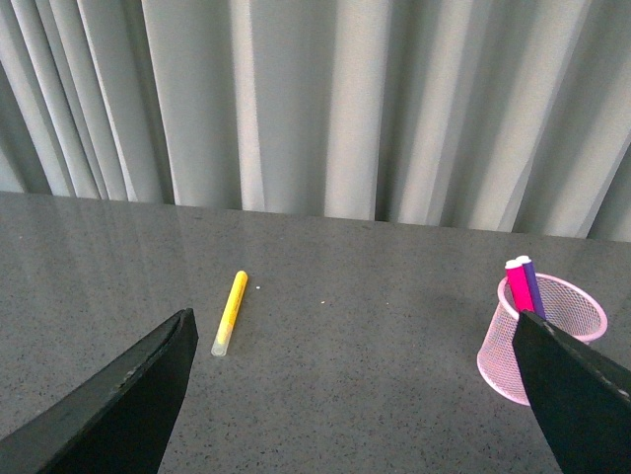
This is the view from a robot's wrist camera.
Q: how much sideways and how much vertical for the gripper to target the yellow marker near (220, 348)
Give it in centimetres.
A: 10.9 cm to the left and 23.3 cm down
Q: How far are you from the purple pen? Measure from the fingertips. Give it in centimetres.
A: 31.4 cm
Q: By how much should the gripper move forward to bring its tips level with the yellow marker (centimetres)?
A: 22.6 cm
